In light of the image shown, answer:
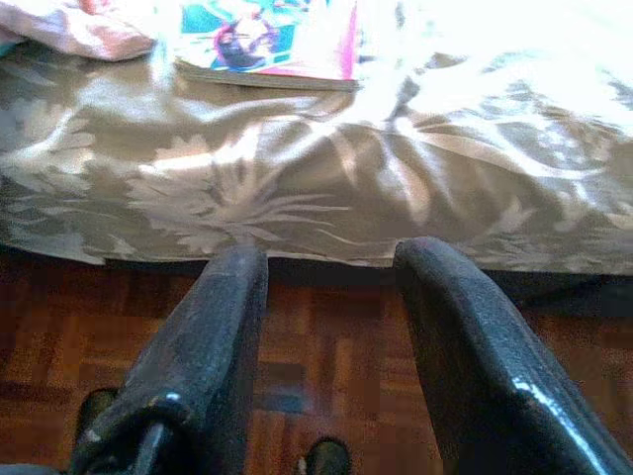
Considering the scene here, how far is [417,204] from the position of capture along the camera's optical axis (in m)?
0.361

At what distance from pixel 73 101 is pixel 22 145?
6.0cm

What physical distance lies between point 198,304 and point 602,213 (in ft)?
1.347

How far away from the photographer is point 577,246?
1.340 ft

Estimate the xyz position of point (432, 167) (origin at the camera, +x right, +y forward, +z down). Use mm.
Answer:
(102, 341, -57)

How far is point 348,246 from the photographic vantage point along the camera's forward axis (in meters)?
0.425

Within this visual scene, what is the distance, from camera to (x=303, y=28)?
33.1 cm

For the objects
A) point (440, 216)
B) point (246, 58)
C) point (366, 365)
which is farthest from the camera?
point (366, 365)

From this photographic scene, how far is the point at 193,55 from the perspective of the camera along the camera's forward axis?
1.050 ft

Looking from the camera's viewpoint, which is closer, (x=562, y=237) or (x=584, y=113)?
(x=584, y=113)

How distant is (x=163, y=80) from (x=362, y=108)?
16.4cm

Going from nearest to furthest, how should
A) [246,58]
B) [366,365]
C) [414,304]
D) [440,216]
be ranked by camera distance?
[414,304] < [246,58] < [440,216] < [366,365]

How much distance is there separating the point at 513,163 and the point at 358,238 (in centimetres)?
15.9

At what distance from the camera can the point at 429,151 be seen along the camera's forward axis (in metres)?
0.336

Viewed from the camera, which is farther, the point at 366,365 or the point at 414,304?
the point at 366,365

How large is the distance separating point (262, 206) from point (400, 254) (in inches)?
11.18

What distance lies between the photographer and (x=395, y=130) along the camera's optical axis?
0.329 m

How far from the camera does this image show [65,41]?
307mm

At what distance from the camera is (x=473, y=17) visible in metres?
0.347

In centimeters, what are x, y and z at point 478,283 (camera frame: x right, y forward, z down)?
(3.0, 7.2, 0.9)

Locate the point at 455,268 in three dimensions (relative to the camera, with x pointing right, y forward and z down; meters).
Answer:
(0.028, 0.078, 0.007)

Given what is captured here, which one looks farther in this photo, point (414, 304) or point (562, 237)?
point (562, 237)

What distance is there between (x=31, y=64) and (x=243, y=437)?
14.57 inches
